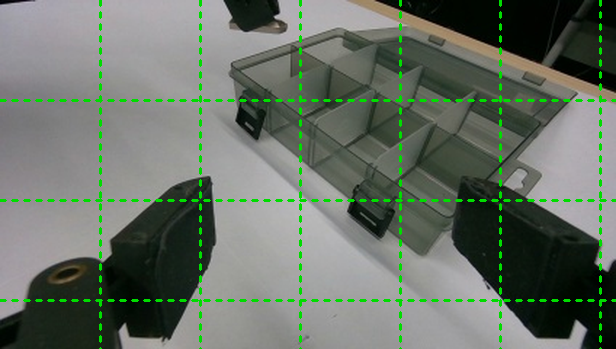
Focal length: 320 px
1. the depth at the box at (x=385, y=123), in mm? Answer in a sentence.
Its depth is about 241 millimetres.
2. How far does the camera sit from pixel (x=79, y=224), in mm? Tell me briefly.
Estimated at 185 millimetres.
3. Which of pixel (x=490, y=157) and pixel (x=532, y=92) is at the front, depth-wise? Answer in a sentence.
Pretty sure it's pixel (x=490, y=157).
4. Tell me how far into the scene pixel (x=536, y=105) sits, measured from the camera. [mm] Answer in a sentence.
The camera is 301 millimetres from pixel (x=536, y=105).
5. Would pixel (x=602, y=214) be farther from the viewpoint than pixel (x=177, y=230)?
yes
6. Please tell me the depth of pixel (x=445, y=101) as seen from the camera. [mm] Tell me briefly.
Roughly 268 millimetres.
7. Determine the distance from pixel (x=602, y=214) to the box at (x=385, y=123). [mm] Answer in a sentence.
My estimate is 161 millimetres.
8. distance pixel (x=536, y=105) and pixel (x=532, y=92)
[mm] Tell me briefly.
Looks like 24 millimetres.
